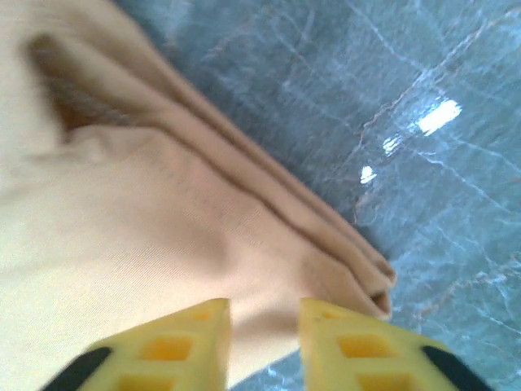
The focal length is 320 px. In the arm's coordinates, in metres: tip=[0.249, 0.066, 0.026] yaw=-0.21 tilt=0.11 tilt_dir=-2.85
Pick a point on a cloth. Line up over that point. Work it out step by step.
Cloth: pixel (143, 211)
Going straight down, the gripper lands at: (267, 289)
Error right in the picture ≈ -0.035 m
Error up in the picture ≈ 0.026 m
Picture right, in the arm's axes = (cos(yaw), sin(yaw)) = (cos(-0.21), sin(-0.21)) = (0.978, -0.208)
Picture up, in the arm's axes = (-sin(yaw), cos(yaw)) = (0.208, 0.978)
Move = error right × picture right + error up × picture up = -0.035 × (0.978, -0.208) + 0.026 × (0.208, 0.978) = (-0.029, 0.033) m
Target = tip + move = (0.249, 0.066) + (-0.029, 0.033) = (0.220, 0.099) m
Distance to move = √((-0.029)² + 0.033²) = 0.044 m
Lined up already (within 0.02 m)? 0.044 ≥ 0.02, so no
